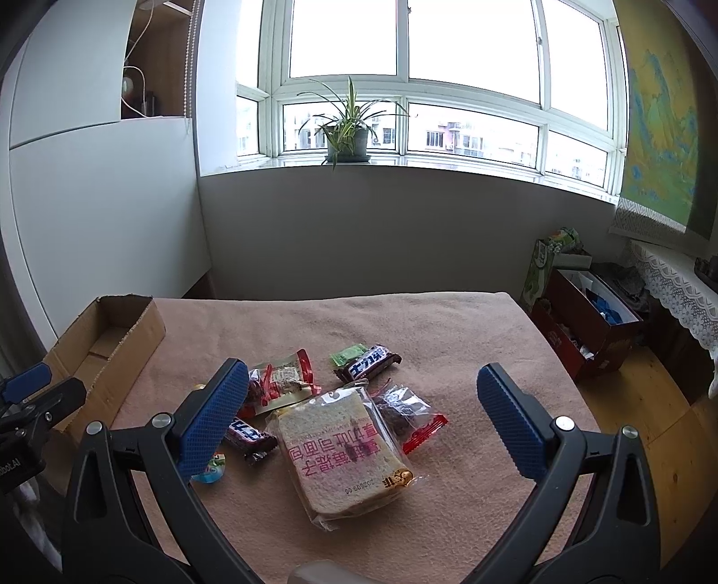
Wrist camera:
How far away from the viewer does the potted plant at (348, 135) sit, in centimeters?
62.4 centimetres
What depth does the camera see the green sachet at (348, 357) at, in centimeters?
32.3 centimetres
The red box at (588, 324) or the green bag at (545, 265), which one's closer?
The red box
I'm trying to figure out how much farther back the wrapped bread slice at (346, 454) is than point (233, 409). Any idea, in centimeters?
9.7 centimetres
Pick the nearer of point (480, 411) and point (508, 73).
Point (480, 411)
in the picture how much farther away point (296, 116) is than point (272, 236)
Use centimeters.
48.4 centimetres
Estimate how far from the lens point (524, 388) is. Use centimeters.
26.8 centimetres
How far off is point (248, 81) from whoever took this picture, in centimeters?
102.7 centimetres
